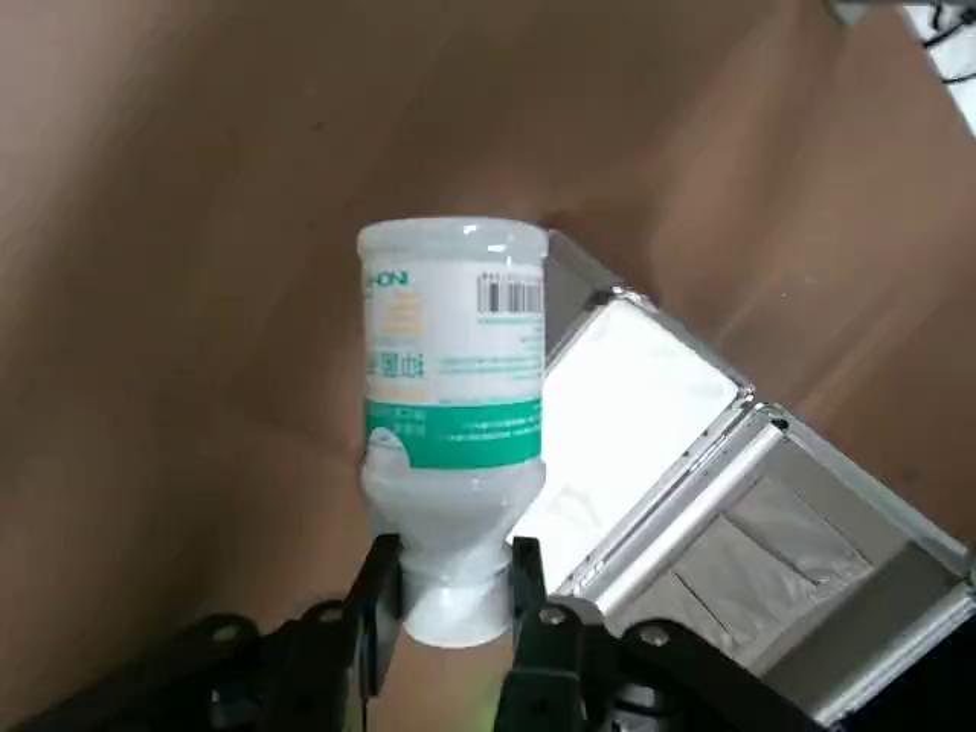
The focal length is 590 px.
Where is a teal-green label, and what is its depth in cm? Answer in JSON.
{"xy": [485, 435], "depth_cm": 12.9}
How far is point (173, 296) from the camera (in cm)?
36.9
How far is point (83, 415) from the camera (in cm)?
39.0
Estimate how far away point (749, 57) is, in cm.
40.7
